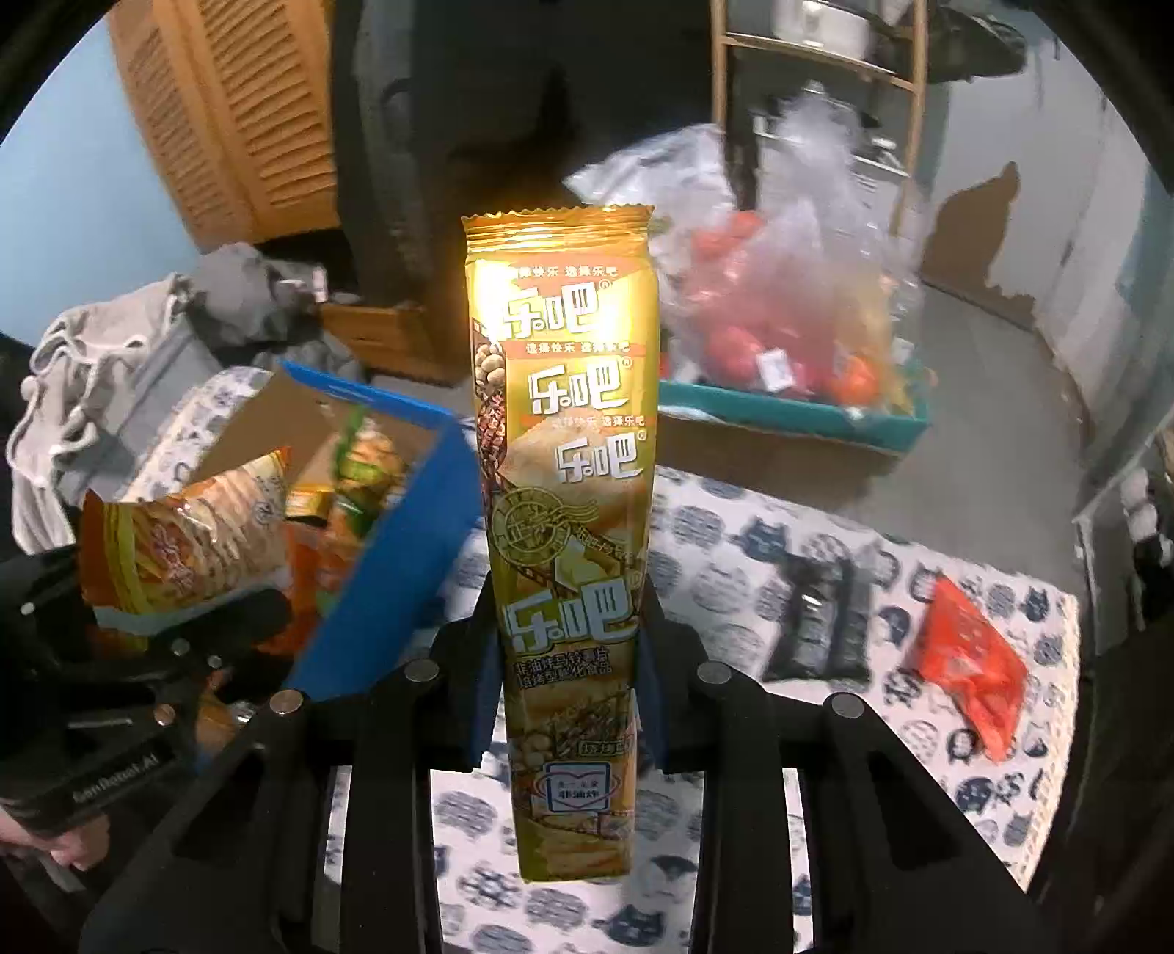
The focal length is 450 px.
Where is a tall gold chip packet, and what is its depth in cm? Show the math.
Location: (560, 282)
Endpoints: (489, 549), (647, 538)
Apparent size = sqrt((647 - 489)**2 + (549 - 538)**2) = 158 px
True size ~ 3.3 cm
Distance from the camera = focal length * true size / apparent size = 450 * 3.3 / 158 = 9.4 cm
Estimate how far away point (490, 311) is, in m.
0.089
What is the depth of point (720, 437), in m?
0.500
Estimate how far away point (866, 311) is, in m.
0.369
